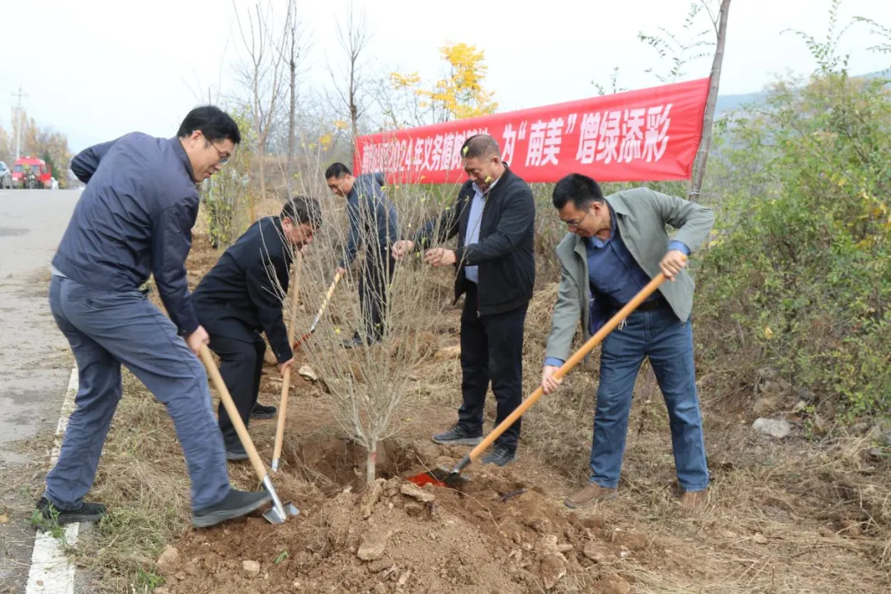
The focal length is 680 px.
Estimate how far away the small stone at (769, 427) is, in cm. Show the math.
Edges: (751, 426), (791, 430)
Physical span ≈ 27.2 cm
Span in pixels = √((791 - 751)² + (430 - 426)²) = 40 px
Distance = focal length · physical span / span in pixels = 680 · 27.2 / 40 = 462.4 cm
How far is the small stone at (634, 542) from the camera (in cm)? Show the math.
Edges: (619, 539), (648, 546)
Physical span ≈ 13.8 cm
Span in pixels = √((648 - 619)² + (546 - 539)²) = 30 px
Distance = focal length · physical span / span in pixels = 680 · 13.8 / 30 = 312.8 cm
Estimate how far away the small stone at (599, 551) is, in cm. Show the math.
Edges: (583, 546), (615, 558)
Physical span ≈ 15.7 cm
Span in pixels = √((615 - 583)² + (558 - 546)²) = 34 px
Distance = focal length · physical span / span in pixels = 680 · 15.7 / 34 = 314.0 cm
